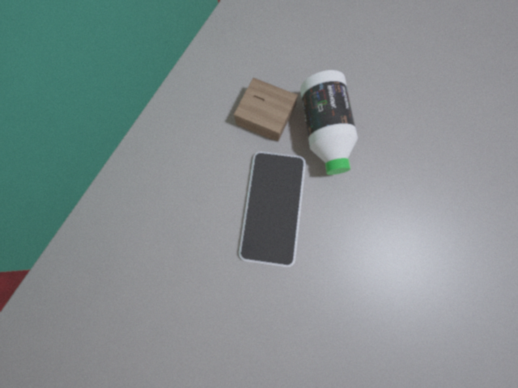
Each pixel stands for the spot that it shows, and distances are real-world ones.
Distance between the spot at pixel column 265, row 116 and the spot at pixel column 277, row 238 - 16 cm
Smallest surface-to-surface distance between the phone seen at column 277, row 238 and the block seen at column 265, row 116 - 2 cm
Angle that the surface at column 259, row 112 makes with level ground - 0 deg
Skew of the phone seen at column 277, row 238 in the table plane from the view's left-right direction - 82 deg
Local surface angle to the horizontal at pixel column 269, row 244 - 0 deg
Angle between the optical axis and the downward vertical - 12 deg
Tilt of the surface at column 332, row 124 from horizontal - 12 deg
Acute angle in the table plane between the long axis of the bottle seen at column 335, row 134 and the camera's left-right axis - 83 deg
